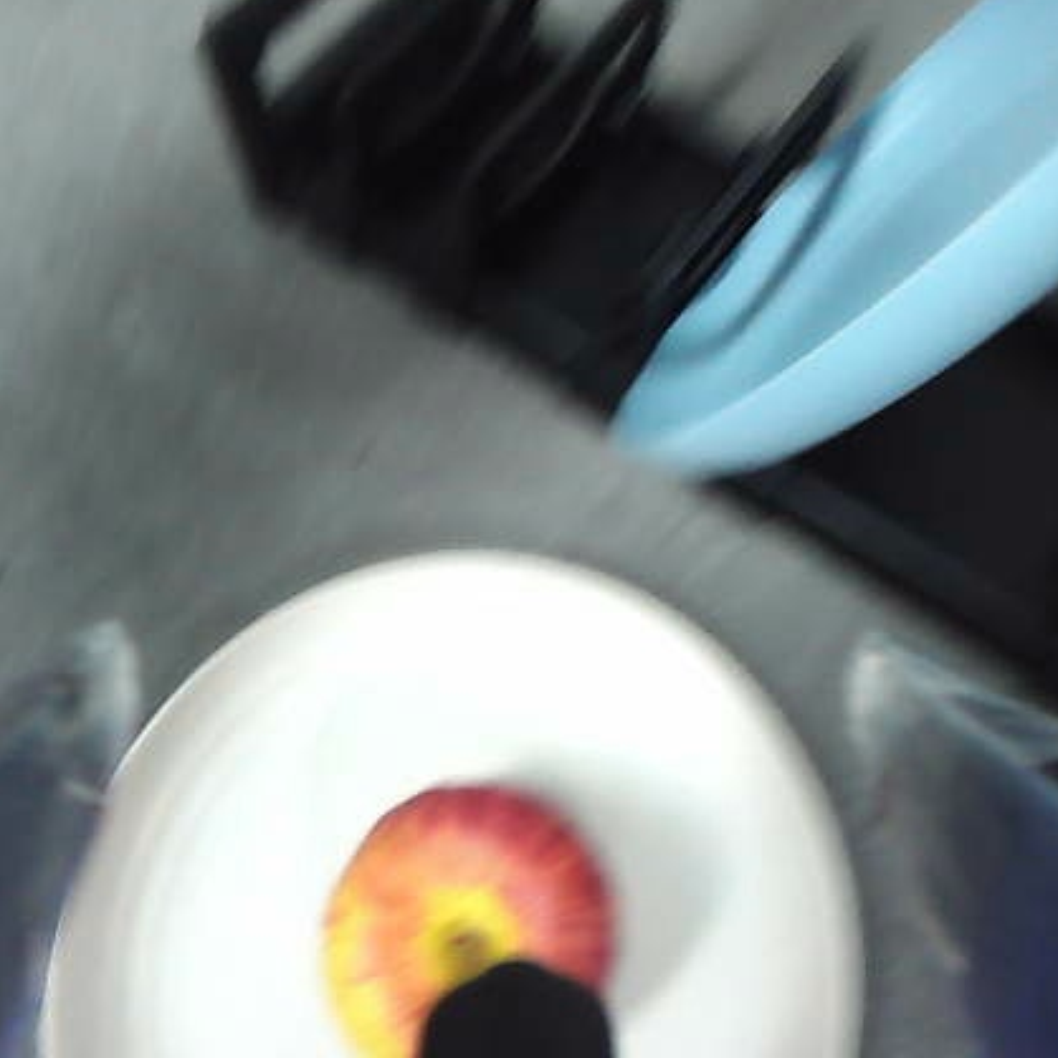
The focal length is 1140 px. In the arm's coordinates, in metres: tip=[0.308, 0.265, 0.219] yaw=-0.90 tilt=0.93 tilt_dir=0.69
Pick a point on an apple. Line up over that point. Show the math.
Apple: at (466, 920)
Spot straight below the gripper: (497, 896)
Error right in the picture ≈ -0.007 m
Error up in the picture ≈ -0.005 m
Picture right, in the arm's axes = (cos(yaw), sin(yaw)) = (cos(-0.90), sin(-0.90)) = (0.622, -0.783)
Picture up, in the arm's axes = (-sin(yaw), cos(yaw)) = (0.783, 0.622)
Move = error right × picture right + error up × picture up = -0.007 × (0.622, -0.783) + (-0.005) × (0.783, 0.622) = (-0.008, 0.002) m
Goal = tip + move = (0.308, 0.265) + (-0.008, 0.002) = (0.300, 0.267) m
Distance to move = √((-0.008)² + 0.002²) = 0.008 m
Lined up before moving (within 0.02 m)? 0.008 < 0.02, so yes
